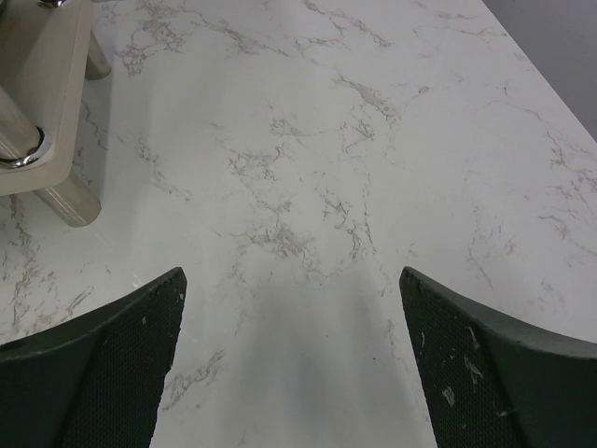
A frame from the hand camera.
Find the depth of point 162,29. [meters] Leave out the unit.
0.365

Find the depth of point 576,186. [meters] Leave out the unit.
0.259

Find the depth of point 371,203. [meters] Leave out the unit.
0.251

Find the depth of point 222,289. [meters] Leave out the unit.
0.219

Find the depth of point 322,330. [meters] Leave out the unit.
0.205

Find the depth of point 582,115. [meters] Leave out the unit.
0.302

